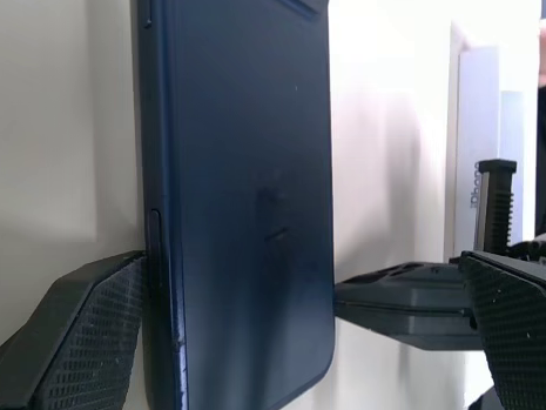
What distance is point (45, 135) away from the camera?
0.086 meters

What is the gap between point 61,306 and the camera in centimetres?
6.8

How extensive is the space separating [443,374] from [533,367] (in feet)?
0.748

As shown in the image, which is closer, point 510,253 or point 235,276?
point 235,276

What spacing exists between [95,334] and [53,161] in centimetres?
3.6

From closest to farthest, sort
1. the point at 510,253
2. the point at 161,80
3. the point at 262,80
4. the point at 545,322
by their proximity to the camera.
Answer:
the point at 545,322 → the point at 161,80 → the point at 262,80 → the point at 510,253

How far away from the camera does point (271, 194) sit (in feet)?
0.408

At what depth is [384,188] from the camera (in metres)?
0.207

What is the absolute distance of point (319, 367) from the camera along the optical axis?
150 mm

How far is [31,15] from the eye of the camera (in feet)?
0.278

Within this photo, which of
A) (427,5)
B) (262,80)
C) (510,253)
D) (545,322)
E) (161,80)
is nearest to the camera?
(545,322)

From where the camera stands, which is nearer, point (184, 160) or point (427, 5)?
point (184, 160)

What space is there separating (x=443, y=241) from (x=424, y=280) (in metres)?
0.123

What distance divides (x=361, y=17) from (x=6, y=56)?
14.0cm

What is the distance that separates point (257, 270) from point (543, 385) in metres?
0.067

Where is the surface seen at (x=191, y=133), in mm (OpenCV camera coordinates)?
(-18, -15, 101)

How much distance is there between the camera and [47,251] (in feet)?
0.281

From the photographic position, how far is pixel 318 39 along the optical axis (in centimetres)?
14.8

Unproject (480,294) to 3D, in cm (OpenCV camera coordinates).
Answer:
(4.3, 1.9, 9.6)

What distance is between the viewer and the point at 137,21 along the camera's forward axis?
100 mm

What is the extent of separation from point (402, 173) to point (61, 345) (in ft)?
0.617

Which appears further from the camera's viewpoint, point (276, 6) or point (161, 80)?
point (276, 6)

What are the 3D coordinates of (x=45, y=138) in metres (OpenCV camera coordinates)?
(-0.043, -0.013, 0.086)
